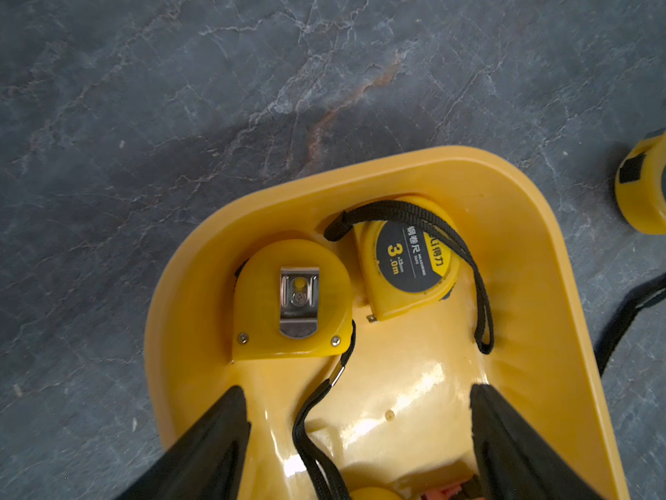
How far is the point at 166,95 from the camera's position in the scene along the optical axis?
0.16 m

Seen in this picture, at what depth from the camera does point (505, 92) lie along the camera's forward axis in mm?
185

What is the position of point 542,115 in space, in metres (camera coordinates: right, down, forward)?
(0.145, -0.087, 0.188)

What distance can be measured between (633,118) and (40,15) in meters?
0.37

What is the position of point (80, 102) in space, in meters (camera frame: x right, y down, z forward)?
(-0.128, -0.070, 0.157)

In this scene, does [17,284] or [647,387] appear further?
[647,387]

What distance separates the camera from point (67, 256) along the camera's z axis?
0.16 m

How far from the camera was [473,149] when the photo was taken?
11.2 centimetres

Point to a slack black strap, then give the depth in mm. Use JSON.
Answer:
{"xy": [300, 432], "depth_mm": 164}

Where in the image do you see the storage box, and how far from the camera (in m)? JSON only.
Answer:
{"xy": [541, 239], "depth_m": 0.123}

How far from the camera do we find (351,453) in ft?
0.56

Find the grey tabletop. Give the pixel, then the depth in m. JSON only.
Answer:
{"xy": [115, 122], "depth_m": 0.159}

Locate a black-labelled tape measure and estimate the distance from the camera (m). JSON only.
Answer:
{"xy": [408, 256], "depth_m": 0.148}

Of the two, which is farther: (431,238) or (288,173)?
(288,173)

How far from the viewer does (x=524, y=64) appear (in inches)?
7.37

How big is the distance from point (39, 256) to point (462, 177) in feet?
0.67

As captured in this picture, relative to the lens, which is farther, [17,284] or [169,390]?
[17,284]

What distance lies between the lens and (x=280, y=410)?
165mm

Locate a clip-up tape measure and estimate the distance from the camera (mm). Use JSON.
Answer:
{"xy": [294, 299], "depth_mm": 143}

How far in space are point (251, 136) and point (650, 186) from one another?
0.25 meters

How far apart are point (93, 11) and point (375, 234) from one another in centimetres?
18.2

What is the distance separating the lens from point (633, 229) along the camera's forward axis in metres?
0.20
